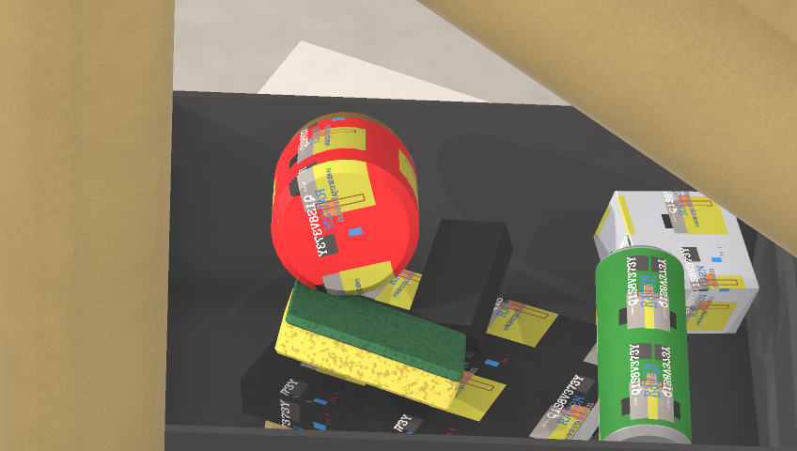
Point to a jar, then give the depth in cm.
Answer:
(345, 205), 175.0 cm

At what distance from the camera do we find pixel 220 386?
1.91 m

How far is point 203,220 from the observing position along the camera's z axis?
1.94 metres

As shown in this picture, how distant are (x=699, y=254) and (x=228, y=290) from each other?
339 mm

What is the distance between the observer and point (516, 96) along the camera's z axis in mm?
3370

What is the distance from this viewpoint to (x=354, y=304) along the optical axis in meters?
1.78

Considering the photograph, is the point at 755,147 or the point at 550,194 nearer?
the point at 755,147

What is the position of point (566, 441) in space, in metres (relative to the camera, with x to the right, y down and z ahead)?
(0.094, 0.121, 1.653)

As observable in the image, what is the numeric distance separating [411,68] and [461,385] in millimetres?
1633

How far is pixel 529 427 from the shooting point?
5.771 feet

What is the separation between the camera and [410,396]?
5.697 feet

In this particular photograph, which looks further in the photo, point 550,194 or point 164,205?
point 550,194

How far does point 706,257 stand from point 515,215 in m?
0.16

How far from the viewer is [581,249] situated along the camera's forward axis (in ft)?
6.39

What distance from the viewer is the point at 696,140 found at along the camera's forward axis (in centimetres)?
107.9

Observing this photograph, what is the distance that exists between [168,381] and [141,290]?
61.5cm

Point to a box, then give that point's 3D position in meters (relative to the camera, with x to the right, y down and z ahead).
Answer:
[463, 277], at (0.040, 0.032, 1.818)

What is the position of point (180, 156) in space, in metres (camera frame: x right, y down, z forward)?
(-0.140, -0.044, 1.900)

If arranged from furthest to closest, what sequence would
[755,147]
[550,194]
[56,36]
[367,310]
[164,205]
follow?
[550,194] → [367,310] → [164,205] → [56,36] → [755,147]
